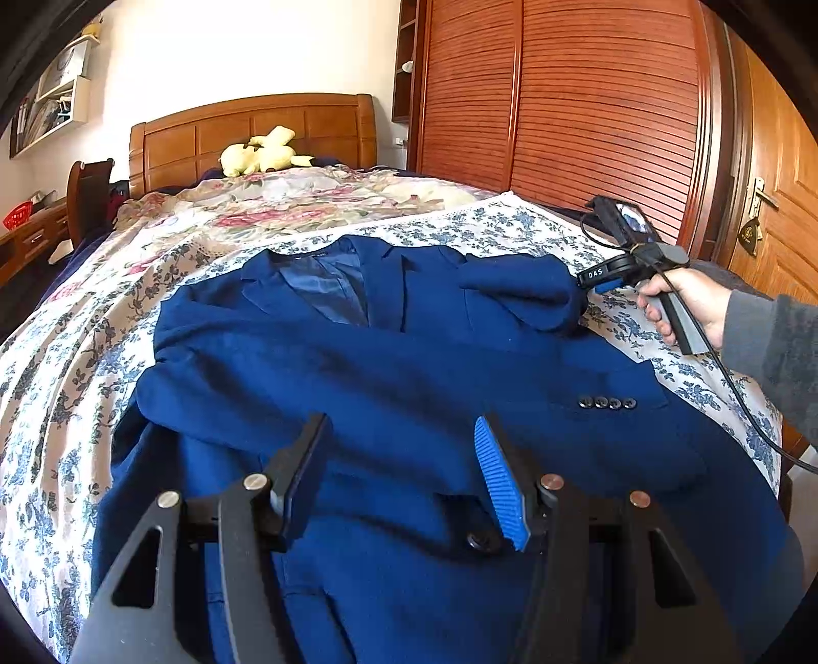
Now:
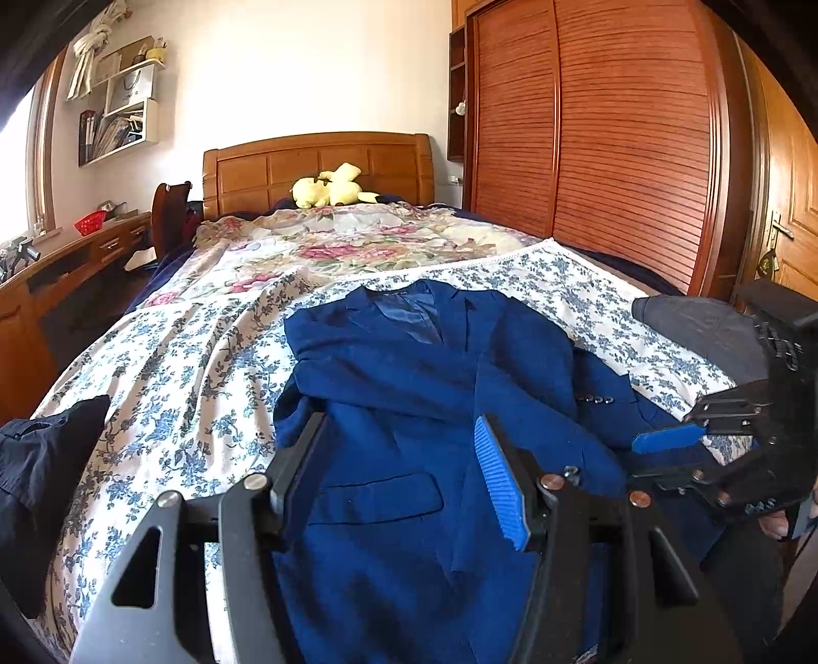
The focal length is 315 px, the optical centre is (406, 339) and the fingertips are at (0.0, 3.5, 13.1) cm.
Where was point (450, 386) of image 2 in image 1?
[366, 397]
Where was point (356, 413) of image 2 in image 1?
[204, 455]
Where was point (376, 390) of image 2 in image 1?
[240, 412]
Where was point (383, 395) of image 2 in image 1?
[251, 420]
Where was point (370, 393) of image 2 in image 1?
[231, 419]
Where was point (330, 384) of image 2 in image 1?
[176, 405]
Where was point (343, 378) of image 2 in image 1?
[192, 394]
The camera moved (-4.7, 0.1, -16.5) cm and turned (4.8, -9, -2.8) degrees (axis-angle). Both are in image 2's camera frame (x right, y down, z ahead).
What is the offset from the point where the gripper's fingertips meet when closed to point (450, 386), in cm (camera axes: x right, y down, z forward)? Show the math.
Match in image 1: (366, 397)
Lens distortion: small
Corrected for the turn = (366, 397) rotated by (-4.8, 9, 2.8) degrees = (412, 423)
Shift in x = 412 − 450 = -38 px
Pixels from centre = 412 − 406 = 6 px
Depth = (focal length × move right − pixels from centre × move ahead) ÷ shift = (315 × (-4.7) − 6 × (-16.5)) ÷ (-38) = (-1480.5 − (-99)) ÷ (-38) = -1381.5 ÷ (-38) = 36.4 cm
Right of the camera ≈ 5.2 cm
Down from the camera ≈ 5.5 cm
From the fingertips = (right, down, depth) − fingertips = (5.2, 5.5, 36.4) − (0.0, 3.5, 13.1) = (5.2, 2.0, 23.3) cm
Would the fingertips close on that exact spot? no
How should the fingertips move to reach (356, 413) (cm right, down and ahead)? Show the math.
Match in image 1: (204, 455)
Lens distortion: too large to triangulate
Estimated depth ≈ 33.4 cm
Right of the camera ≈ -5.5 cm
Down from the camera ≈ 8.1 cm
From the fingertips = (right, down, depth) − fingertips = (-5.5, 8.1, 33.4) − (0.0, 3.5, 13.1) = (-5.5, 4.6, 20.3) cm
Would the fingertips close on that exact spot? no
